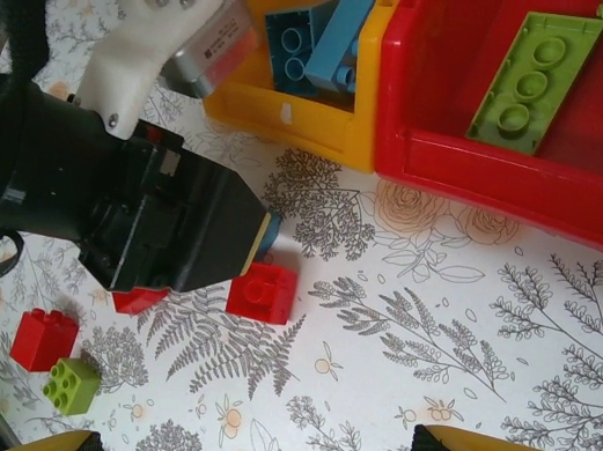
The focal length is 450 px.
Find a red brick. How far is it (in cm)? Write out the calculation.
Position in the image: (263, 293)
Endpoints: (232, 284), (293, 299)
Apparent size = √((293 − 232)² + (299 − 284)²) = 63 px
True size ≈ 3.6 cm
Depth = focal length × true size ÷ apparent size = 450 × 3.6 ÷ 63 = 25.7 cm
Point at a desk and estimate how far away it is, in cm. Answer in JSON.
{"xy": [434, 348], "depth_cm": 22.3}
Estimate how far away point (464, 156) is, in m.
0.188
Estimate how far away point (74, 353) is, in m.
0.363
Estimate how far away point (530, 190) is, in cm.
17.7
